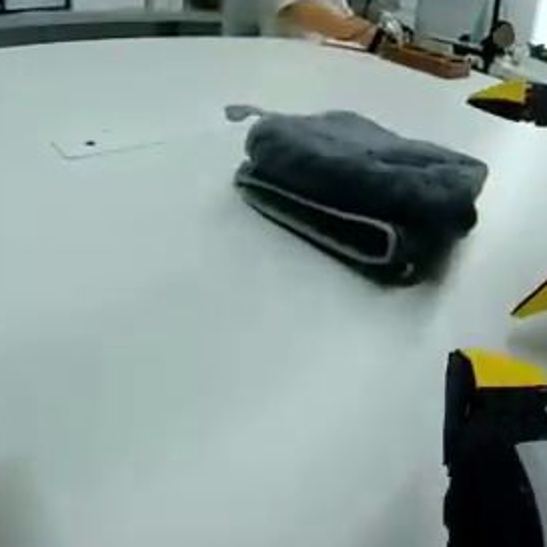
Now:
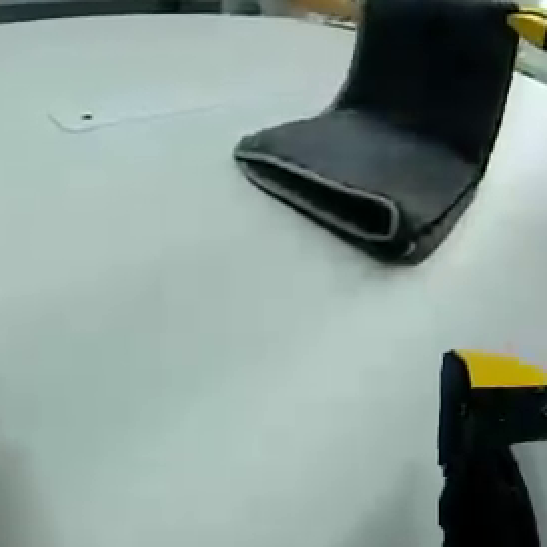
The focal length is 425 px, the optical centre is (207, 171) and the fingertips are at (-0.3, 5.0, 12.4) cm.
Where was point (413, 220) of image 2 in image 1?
[411, 242]
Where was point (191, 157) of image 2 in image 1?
[190, 183]
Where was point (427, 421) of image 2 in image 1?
[430, 431]
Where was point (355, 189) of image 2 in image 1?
[352, 213]
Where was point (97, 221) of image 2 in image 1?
[98, 247]
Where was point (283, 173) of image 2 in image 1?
[282, 198]
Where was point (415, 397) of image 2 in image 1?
[417, 412]
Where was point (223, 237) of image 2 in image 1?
[221, 262]
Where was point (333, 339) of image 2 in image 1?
[333, 359]
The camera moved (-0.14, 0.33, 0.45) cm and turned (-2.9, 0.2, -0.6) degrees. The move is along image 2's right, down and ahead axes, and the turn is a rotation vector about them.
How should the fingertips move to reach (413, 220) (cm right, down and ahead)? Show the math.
Match in image 1: (411, 242)
Lens distortion: too large to triangulate
Estimated depth: about 25.1 cm
Right of the camera: about 13.4 cm
Down from the camera: about 3.2 cm
Offset = (right, down, depth) - fingertips = (13.4, 3.2, 25.1) - (-0.3, 5.0, 12.4) = (13.7, -1.8, 12.7) cm
If I closed now, would that point be between the fingertips? no
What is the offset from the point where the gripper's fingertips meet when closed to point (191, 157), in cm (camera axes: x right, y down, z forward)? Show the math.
Match in image 1: (190, 183)
Lens distortion: small
Corrected for the turn = (190, 183) rotated by (2.9, -0.2, 0.6) degrees = (189, 161)
Shift in y = 161 - 157 = 4 px, too small to triangulate
Estimated depth: about 35.4 cm
Right of the camera = (x - centre x) * depth / focal length = (191 - 207) * 35.4 / 425 = -1.3 cm
Down from the camera = (y - centre y) * depth / focal length = (157 - 171) * 35.4 / 425 = -1.2 cm
Offset = (right, down, depth) - fingertips = (-1.3, -1.2, 35.4) - (-0.3, 5.0, 12.4) = (-1.0, -6.2, 23.0) cm
If I closed now, would that point be between the fingertips? no
